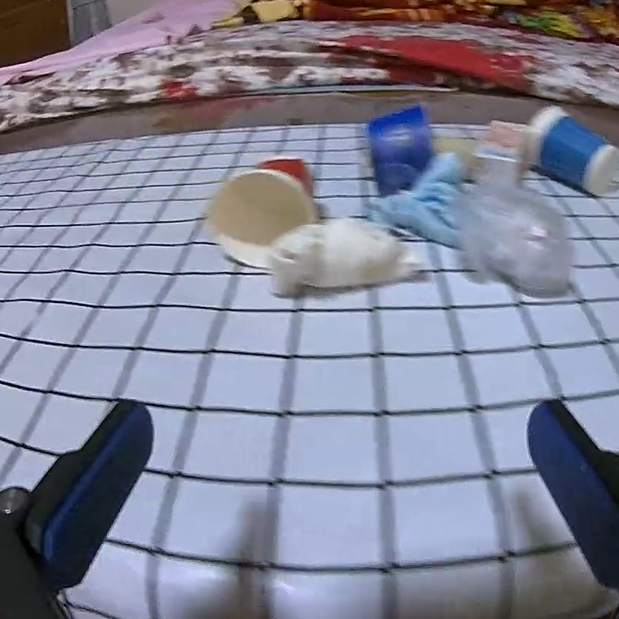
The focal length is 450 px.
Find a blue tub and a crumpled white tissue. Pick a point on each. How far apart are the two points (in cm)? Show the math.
Blue tub: at (399, 145), depth ≈ 33.0 cm
Crumpled white tissue: at (339, 256), depth ≈ 26.2 cm
Gap across the image ≈ 9.8 cm
Depth gap = 33.0 - 26.2 = 6.8 cm
Distance = sqrt(gap across the image^2 + depth gap^2) = sqrt(9.8^2 + 6.8^2) = 11.9 cm
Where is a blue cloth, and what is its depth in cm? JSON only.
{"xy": [428, 204], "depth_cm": 31.8}
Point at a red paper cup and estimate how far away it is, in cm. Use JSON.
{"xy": [265, 204], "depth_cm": 28.4}
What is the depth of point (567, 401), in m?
0.197
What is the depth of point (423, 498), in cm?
16.4
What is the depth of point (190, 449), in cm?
18.5
